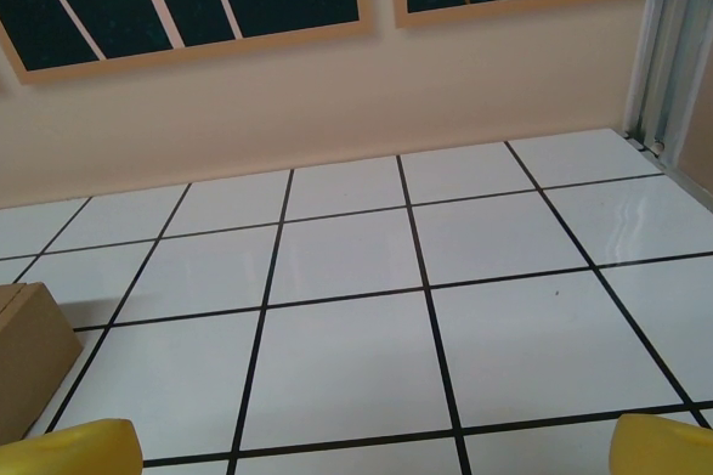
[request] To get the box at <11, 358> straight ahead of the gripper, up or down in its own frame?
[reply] down
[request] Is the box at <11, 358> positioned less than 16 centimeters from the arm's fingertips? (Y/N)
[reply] N
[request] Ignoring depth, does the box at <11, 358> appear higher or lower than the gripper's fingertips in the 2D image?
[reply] higher
